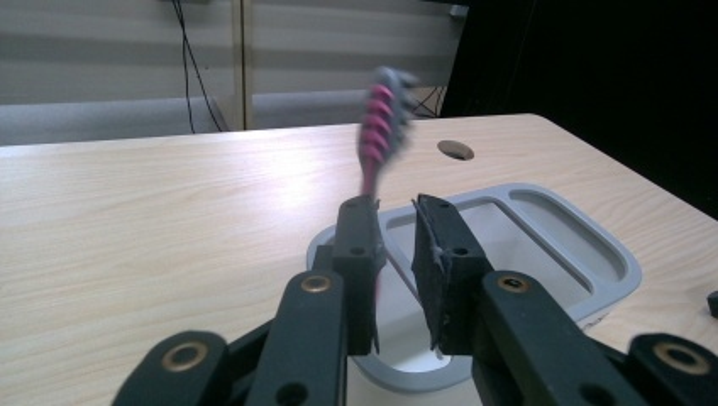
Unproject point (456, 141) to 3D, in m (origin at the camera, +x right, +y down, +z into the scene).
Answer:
(0.130, -0.083, 0.492)

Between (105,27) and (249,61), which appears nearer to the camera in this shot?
(105,27)

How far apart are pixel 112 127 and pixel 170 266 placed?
136.7 centimetres

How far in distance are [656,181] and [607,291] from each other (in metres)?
1.115

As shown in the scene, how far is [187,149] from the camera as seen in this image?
37.6cm

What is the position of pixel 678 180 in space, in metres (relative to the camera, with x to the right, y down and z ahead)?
(0.845, -0.061, 0.965)

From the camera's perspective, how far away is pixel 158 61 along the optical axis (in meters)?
1.219

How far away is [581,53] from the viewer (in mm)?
1123

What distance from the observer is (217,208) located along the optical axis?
315 mm

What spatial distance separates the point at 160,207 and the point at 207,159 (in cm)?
7.9

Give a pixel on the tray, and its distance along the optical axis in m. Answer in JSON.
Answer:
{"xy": [610, 254], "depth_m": 0.178}

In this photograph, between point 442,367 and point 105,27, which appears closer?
point 442,367

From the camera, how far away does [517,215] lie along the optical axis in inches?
7.29

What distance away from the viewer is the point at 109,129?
1341mm

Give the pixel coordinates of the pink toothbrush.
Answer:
(380,127)

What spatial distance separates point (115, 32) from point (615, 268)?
4.573 feet

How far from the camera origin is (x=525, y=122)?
1.900 ft

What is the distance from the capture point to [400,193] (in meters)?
0.377

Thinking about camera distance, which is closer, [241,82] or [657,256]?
[657,256]
